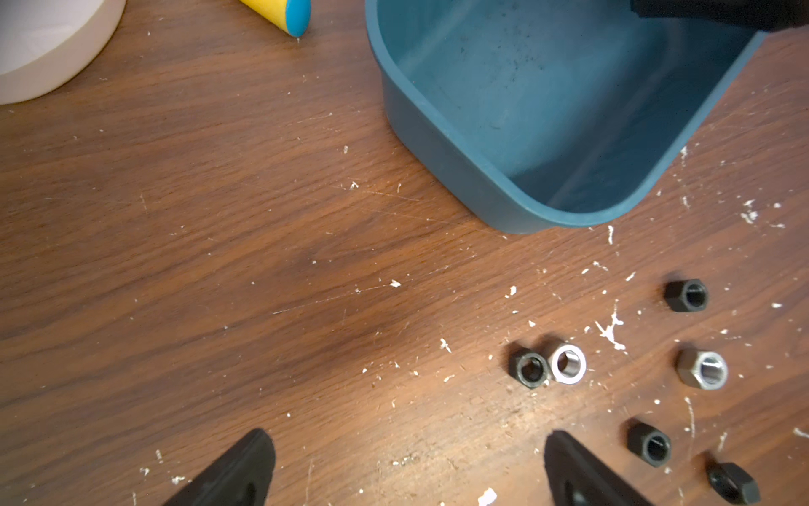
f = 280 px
Does aligning the hand with the silver nut at <700, 366> involve moving right?
=> yes
Is the black nut at <687, 294> further left than the gripper is?
=> no
What's the along-axis gap between the gripper tips and the silver nut at <700, 366>? Use meters.
=> about 0.088 m
